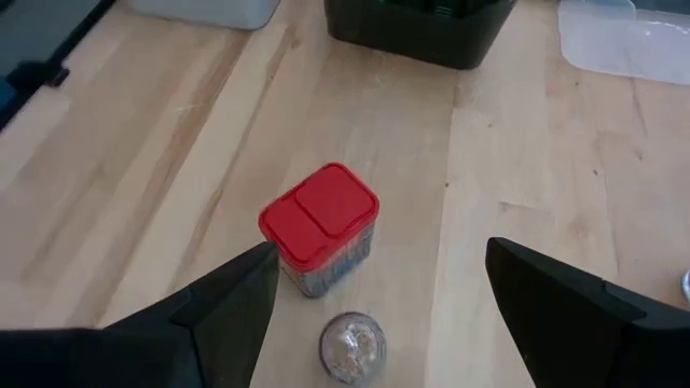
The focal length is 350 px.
[request] in the picture, is the red tin near (319, 227) down or up relative to the small jar near (353, 347)?
[reply] Up.
[request] What's the horizontal direction, as seen in this image, that the red tin near (319, 227) should be moved to line up with the gripper?
[reply] Right.
